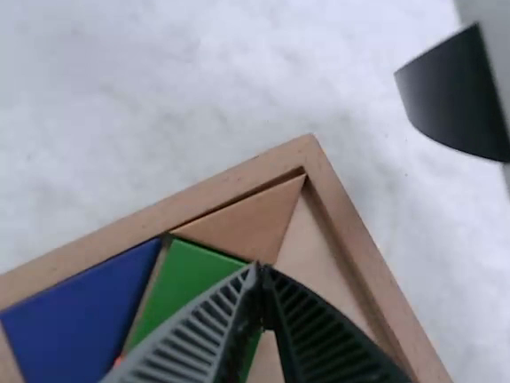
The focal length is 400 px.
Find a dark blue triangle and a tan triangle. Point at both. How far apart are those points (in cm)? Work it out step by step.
Dark blue triangle: pixel (66, 331), depth ≈ 11.9 cm
Tan triangle: pixel (247, 229), depth ≈ 13.2 cm
Offset across the image ≈ 6.0 cm
Depth offset = 13.2 - 11.9 = 1.3 cm
Total distance = sqrt(offset across the image^2 + depth offset^2) = sqrt(6.0^2 + 1.3^2) = 6.1 cm
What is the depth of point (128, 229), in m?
0.129
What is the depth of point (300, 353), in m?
0.090
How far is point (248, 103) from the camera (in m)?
0.155
